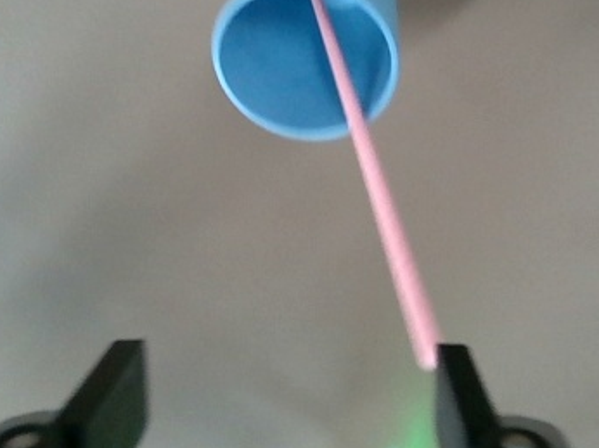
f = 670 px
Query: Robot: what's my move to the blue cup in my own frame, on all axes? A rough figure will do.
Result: 1 in left, 3 in up and 6 in forward
